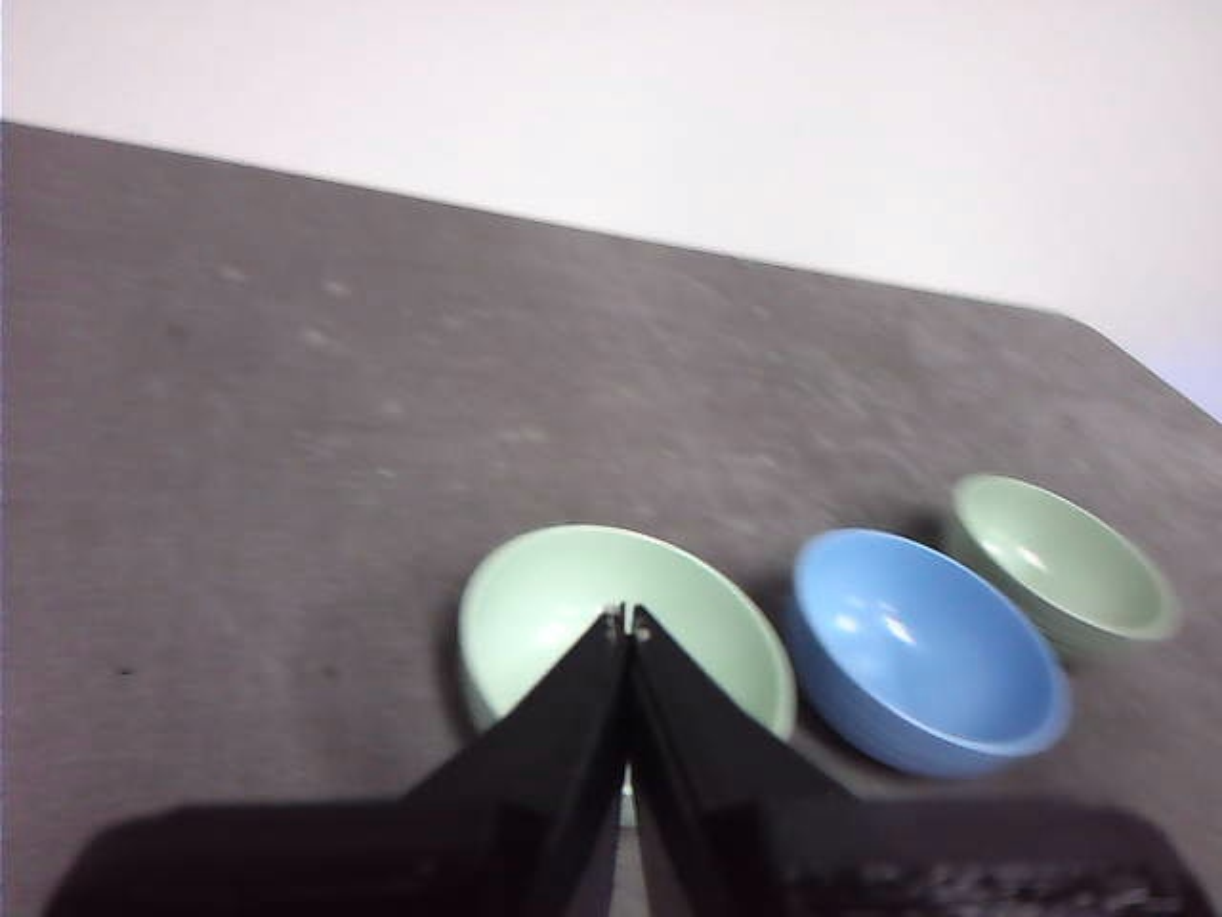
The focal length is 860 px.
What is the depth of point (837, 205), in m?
0.937
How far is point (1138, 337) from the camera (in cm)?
122.0
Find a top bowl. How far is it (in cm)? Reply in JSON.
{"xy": [1096, 597], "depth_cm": 55.8}
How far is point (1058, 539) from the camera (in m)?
0.589
